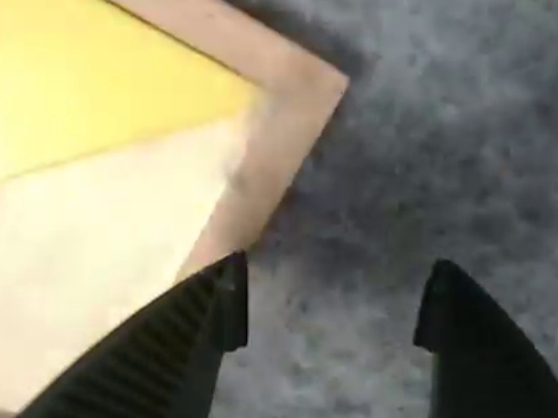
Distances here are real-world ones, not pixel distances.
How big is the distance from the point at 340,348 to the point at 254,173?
0.05 m

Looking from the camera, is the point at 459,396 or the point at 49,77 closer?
the point at 459,396

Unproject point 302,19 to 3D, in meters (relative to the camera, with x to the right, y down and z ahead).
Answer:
(0.004, -0.036, 0.112)

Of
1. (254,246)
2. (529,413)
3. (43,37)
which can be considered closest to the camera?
(529,413)

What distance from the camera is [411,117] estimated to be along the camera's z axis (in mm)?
118

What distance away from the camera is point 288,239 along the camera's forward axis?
0.13 meters

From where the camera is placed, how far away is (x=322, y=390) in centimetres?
14.3

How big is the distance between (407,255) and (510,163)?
0.03m

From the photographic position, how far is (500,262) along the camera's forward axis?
13.0 centimetres

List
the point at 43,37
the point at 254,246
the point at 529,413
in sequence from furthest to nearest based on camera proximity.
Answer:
the point at 254,246 → the point at 43,37 → the point at 529,413

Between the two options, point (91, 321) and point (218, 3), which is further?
point (91, 321)

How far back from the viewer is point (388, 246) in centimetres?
12.9

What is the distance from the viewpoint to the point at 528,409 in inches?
3.39

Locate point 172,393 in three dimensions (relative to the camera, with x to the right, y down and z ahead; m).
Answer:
(-0.016, 0.027, 0.090)

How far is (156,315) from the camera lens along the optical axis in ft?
0.35

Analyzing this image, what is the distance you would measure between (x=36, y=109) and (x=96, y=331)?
0.05m

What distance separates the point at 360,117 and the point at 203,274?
44 millimetres

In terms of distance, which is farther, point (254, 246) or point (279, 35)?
point (254, 246)

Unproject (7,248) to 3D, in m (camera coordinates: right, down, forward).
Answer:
(-0.057, 0.008, 0.129)

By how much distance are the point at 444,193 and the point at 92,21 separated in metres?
0.08

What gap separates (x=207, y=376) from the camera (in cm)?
10.7

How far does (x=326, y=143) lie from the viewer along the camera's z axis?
0.12 metres
